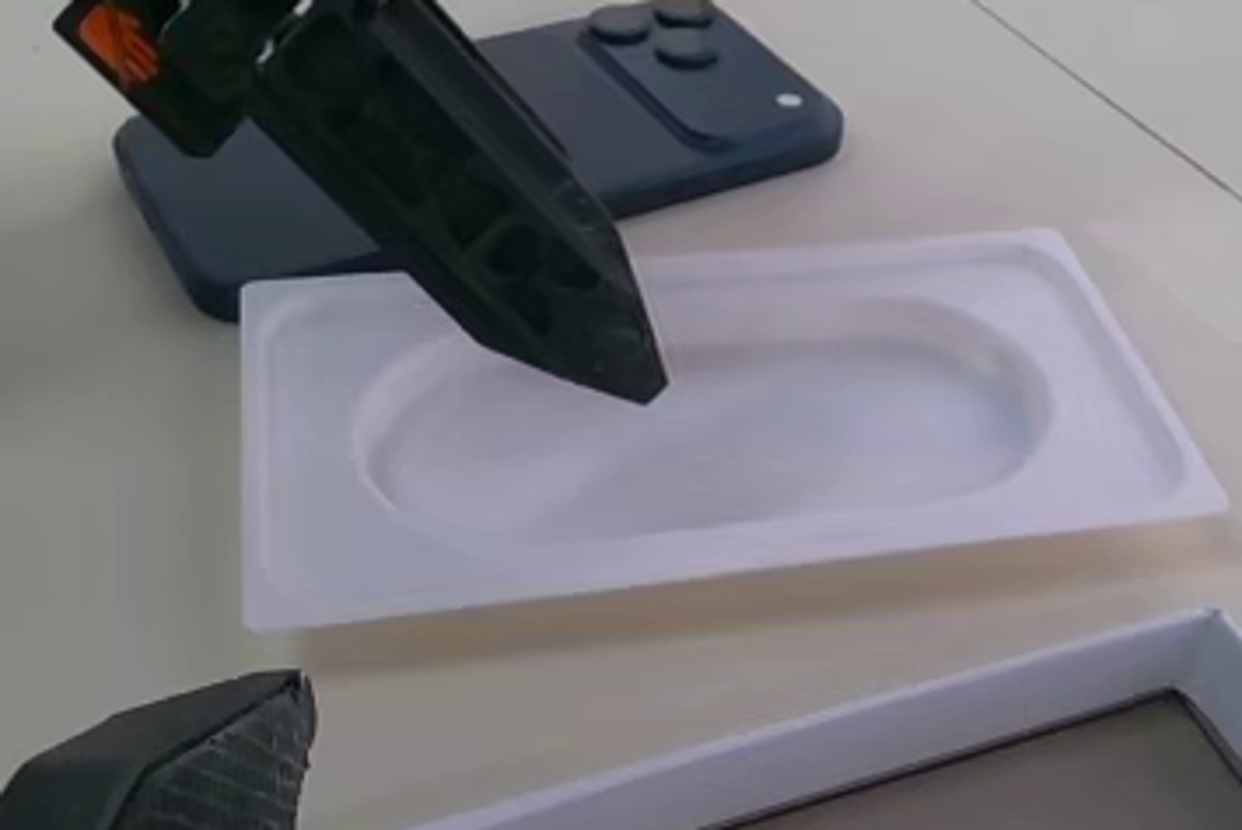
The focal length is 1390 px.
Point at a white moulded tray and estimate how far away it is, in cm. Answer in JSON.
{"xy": [876, 397], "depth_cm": 27.8}
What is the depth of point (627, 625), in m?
0.24
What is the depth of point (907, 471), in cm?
26.3
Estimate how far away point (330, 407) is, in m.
0.25
